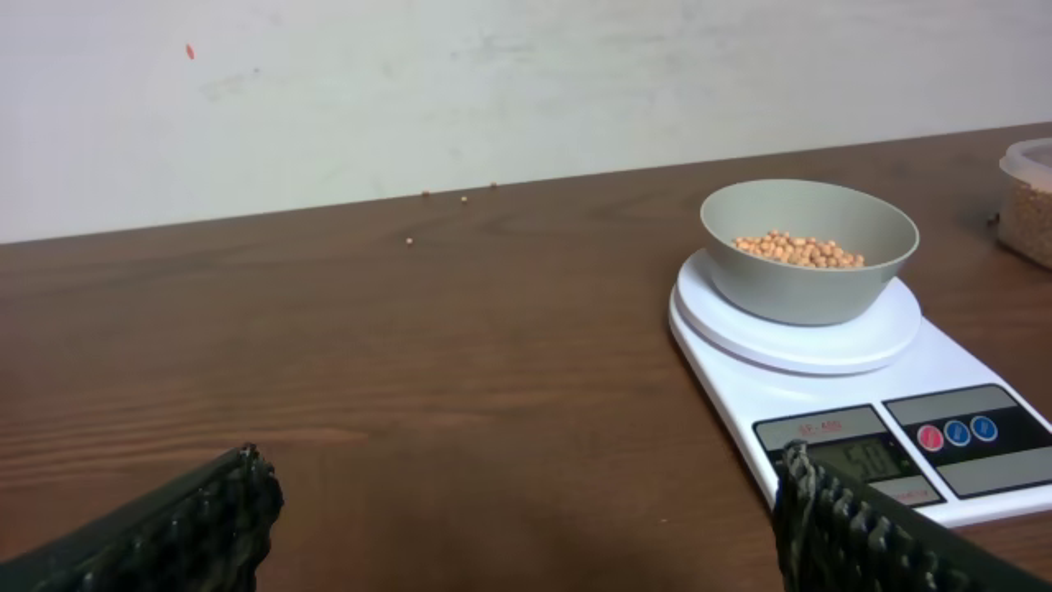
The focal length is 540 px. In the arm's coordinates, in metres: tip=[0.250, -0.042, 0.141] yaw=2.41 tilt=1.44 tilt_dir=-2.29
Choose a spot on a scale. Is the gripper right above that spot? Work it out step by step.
Scale: at (867, 387)
Spot straight below the gripper: below the image
Offset right in the image ≈ 0.172 m
Offset up in the image ≈ 0.152 m
Image right, in the arm's axes = (cos(yaw), sin(yaw)) = (cos(2.41), sin(2.41)) = (-0.744, 0.668)
Image up, in the arm's axes = (-sin(yaw), cos(yaw)) = (-0.668, -0.744)
Move = offset right × image right + offset up × image up = 0.172 × (-0.744, 0.668) + 0.152 × (-0.668, -0.744) = (-0.230, 0.002) m
Target = tip + move = (0.250, -0.042) + (-0.230, 0.002) = (0.020, -0.040) m
Length of the move = √((-0.230)² + 0.002²) = 0.230 m
Lined up (within 0.02 m)? 0.230 ≥ 0.02, so no
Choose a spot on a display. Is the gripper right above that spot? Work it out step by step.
Display: at (860, 457)
Spot straight below the gripper: below the image
Offset right in the image ≈ 0.150 m
Offset up in the image ≈ 0.111 m
Image right, in the arm's axes = (cos(yaw), sin(yaw)) = (cos(2.41), sin(2.41)) = (-0.744, 0.668)
Image up, in the arm's axes = (-sin(yaw), cos(yaw)) = (-0.668, -0.744)
Move = offset right × image right + offset up × image up = 0.150 × (-0.744, 0.668) + 0.111 × (-0.668, -0.744) = (-0.186, 0.018) m
Target = tip + move = (0.250, -0.042) + (-0.186, 0.018) = (0.064, -0.024) m
Length of the move = √((-0.186)² + 0.018²) = 0.187 m
Lined up (within 0.02 m)? 0.187 ≥ 0.02, so no
